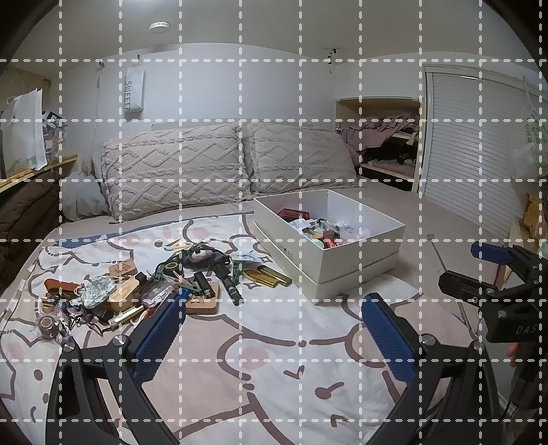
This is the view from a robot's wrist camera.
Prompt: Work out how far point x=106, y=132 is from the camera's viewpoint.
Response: About 880 millimetres.

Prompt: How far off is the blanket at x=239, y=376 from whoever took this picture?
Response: About 232 millimetres.

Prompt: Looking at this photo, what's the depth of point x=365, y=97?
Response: About 1154 millimetres.

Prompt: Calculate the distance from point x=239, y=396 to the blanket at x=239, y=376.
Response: About 31 millimetres.

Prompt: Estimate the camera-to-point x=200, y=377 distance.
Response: About 224 millimetres.

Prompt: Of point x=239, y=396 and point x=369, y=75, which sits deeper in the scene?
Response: Point x=369, y=75.

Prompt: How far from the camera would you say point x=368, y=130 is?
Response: About 1241 millimetres.

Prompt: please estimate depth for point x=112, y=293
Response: About 315 millimetres.

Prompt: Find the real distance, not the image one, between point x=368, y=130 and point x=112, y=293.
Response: About 1600 millimetres.

